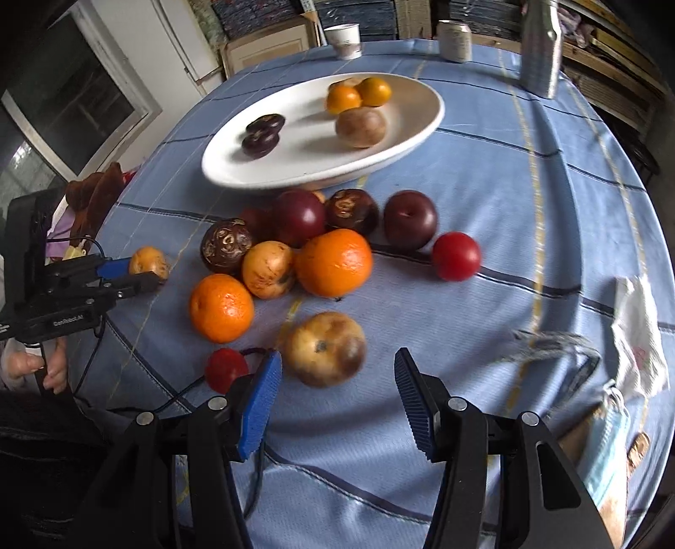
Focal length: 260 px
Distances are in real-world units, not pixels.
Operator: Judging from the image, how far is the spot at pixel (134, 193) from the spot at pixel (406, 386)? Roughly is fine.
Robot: 21 in
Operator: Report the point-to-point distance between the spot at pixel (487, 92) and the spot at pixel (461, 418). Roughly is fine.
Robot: 16 in
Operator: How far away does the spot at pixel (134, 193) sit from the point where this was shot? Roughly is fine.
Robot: 14 in
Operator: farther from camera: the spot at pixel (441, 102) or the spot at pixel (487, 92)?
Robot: the spot at pixel (487, 92)
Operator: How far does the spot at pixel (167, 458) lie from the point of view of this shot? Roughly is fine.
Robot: 2 in
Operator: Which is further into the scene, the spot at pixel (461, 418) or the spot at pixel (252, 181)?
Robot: the spot at pixel (252, 181)
